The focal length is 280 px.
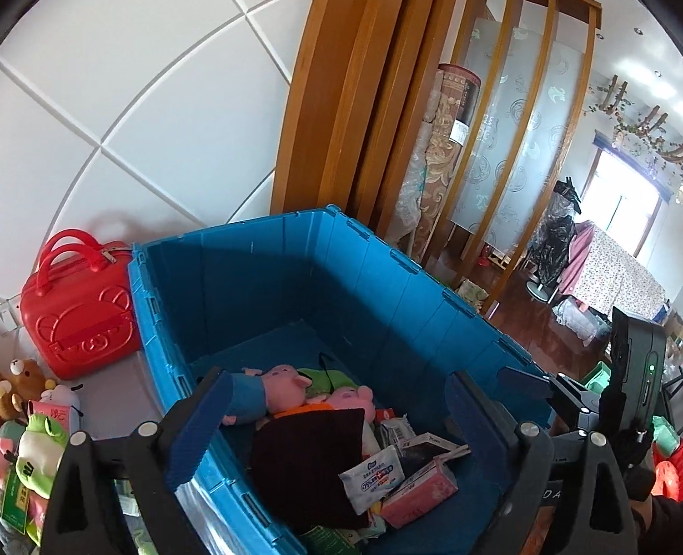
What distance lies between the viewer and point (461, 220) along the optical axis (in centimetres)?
134.8

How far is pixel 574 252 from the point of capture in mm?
2455

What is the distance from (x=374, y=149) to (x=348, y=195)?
15.9 centimetres

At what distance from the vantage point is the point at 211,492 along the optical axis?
166 mm

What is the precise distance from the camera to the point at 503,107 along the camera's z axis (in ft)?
3.192

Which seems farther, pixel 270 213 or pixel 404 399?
pixel 270 213

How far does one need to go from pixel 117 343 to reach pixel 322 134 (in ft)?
2.250

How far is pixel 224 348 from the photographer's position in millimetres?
577

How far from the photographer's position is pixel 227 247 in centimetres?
47.6

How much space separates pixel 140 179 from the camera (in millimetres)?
471

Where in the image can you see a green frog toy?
(36, 449)

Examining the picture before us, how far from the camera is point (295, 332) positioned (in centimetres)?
67.4

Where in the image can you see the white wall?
(111, 99)

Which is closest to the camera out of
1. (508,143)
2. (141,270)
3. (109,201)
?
(141,270)

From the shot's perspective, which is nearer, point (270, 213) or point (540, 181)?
point (270, 213)

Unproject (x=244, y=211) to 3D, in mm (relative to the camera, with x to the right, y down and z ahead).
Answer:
(-268, -187, 738)

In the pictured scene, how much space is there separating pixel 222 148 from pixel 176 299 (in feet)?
1.231

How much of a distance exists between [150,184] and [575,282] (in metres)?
3.789

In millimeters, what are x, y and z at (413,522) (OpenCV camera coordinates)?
(117, 385, 309)
